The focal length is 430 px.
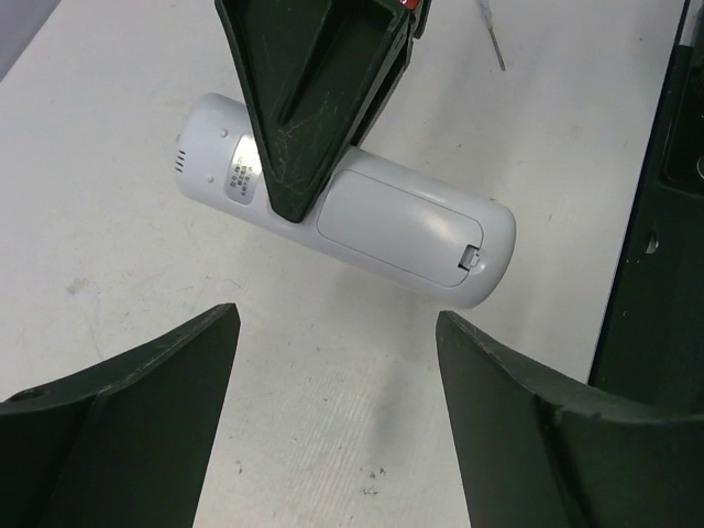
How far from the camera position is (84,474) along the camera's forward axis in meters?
0.067

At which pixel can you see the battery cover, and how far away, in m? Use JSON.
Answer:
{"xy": [385, 215], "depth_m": 0.159}

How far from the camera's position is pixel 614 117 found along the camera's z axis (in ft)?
1.218

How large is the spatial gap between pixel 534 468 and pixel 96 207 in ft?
1.545

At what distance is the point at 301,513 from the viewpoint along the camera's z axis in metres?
0.311

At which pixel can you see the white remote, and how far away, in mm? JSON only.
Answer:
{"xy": [407, 226], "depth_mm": 159}

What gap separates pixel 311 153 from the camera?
0.504ft

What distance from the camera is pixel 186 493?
10.8 centimetres

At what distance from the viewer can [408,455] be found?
0.311m

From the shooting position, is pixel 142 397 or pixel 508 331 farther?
pixel 508 331

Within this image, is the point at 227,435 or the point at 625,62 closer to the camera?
the point at 227,435

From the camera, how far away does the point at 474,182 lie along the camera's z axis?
37.3 cm

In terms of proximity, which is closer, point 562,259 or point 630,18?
point 562,259

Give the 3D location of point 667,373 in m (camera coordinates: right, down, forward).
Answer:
(0.223, 0.073, 0.300)

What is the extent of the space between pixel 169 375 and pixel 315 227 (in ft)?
0.277

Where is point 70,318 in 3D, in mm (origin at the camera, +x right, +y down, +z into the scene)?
(-257, 46, 395)

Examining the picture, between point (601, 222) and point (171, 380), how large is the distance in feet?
1.149

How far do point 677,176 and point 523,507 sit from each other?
371 mm

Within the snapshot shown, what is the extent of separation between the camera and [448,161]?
15.10 inches
